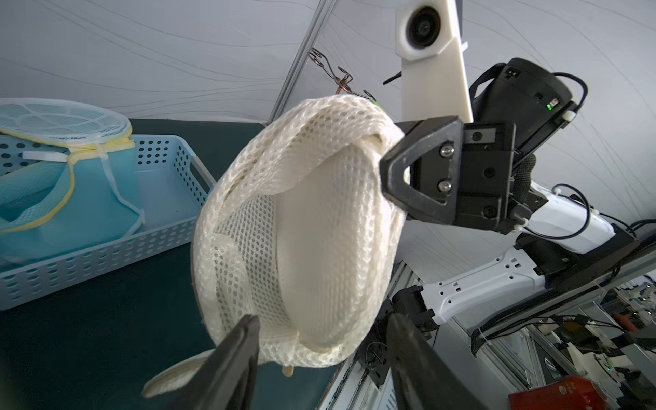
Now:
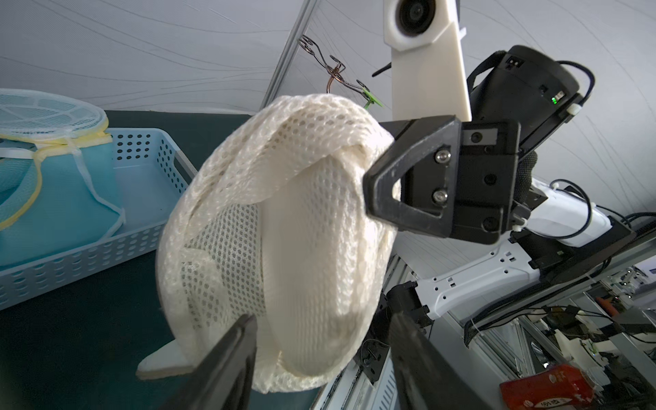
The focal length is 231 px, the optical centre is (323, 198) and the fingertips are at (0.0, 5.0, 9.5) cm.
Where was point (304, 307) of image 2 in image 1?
[324, 281]
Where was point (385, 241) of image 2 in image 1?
[396, 222]
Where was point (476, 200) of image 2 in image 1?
[477, 191]
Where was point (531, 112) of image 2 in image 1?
[528, 117]
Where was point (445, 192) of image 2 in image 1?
[449, 182]
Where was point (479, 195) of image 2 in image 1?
[480, 187]
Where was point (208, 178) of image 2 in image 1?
[243, 165]
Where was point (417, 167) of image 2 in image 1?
[424, 160]
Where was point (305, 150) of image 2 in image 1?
[331, 140]
